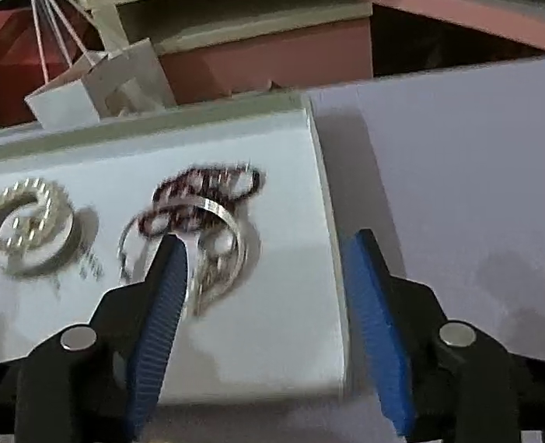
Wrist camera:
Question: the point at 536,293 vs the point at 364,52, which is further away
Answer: the point at 364,52

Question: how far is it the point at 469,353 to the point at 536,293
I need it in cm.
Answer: 16.6 centimetres

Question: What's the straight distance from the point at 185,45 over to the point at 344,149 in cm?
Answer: 43.6 centimetres

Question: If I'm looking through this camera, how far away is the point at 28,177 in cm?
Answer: 33.2 centimetres

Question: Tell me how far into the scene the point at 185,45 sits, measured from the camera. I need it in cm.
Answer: 64.2 centimetres

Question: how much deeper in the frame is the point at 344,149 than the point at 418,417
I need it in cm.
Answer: 22.7 centimetres

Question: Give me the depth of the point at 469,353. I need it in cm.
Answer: 7.6 centimetres

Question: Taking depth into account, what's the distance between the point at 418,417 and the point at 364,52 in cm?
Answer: 68.1 centimetres

